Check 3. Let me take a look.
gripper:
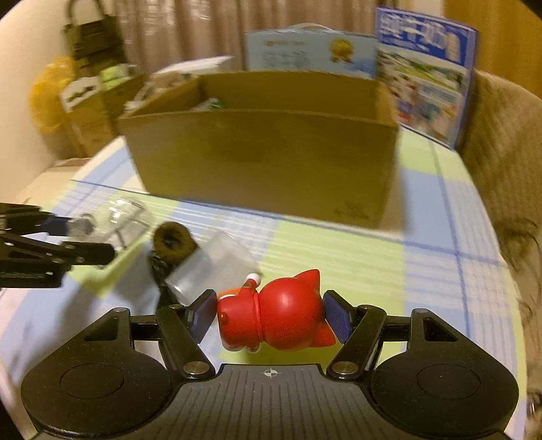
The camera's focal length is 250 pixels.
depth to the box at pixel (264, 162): 258 mm
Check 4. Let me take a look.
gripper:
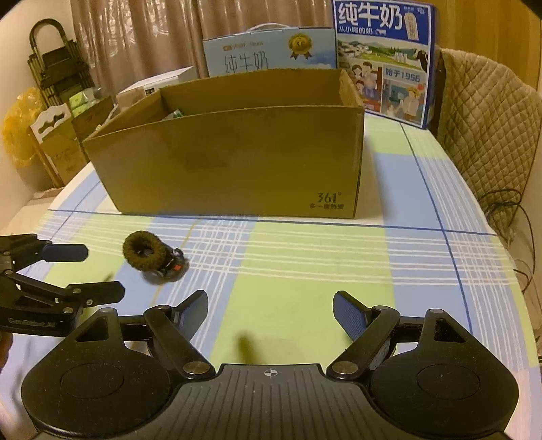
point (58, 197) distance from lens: 425 mm
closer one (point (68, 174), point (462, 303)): Point (462, 303)
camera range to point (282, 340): 190 mm
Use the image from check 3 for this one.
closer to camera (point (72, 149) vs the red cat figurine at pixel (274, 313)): The red cat figurine at pixel (274, 313)
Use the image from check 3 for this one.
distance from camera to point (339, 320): 108 mm
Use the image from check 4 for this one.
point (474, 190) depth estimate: 563 mm
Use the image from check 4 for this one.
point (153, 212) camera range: 326 mm
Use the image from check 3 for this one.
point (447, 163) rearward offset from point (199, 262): 160 mm
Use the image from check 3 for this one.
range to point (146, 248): 281 mm
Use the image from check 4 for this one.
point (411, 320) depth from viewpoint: 83 mm
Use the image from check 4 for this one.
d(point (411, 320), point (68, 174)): 1497 mm
